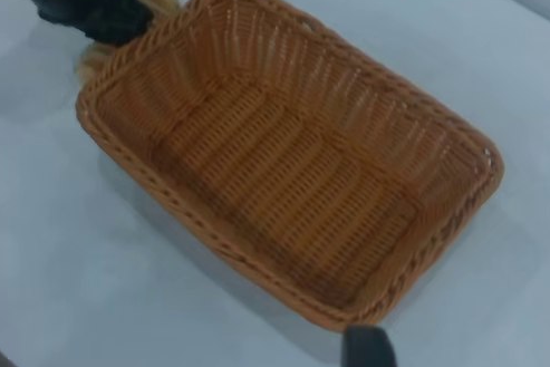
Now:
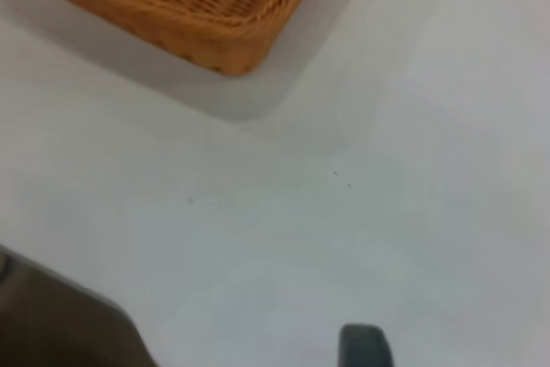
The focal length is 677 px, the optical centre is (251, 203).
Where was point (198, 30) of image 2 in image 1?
[304, 316]
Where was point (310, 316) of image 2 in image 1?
out of view
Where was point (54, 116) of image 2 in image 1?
[167, 328]
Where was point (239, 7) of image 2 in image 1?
[348, 250]
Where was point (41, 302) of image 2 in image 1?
hidden
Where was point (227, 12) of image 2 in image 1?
[336, 254]
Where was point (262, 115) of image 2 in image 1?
hidden
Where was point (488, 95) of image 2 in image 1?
out of view
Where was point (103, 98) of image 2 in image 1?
[212, 317]
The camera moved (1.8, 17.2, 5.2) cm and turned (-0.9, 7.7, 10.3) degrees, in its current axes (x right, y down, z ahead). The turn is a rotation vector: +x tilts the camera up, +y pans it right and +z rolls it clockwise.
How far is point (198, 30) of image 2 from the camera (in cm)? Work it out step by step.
In image 1: (304, 316)
Lens distortion: small
Corrected for the turn = (304, 316) rotated by (0.9, -7.7, -10.3) degrees = (232, 302)
Disparity in y = 302 - 30 = 272 px
Pixels from centre = 302 - 203 = 99 px
Depth = (focal length * move down - pixels from centre * move ahead) / disparity = (677 * 17.2 - 99 * 5.2) / 272 = (11644.4 - 514.8) / 272 = 11129.6 / 272 = 40.9 cm
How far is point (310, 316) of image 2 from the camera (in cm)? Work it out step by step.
In image 1: out of view, so can't triangulate
Depth by eye ~ 42.9 cm
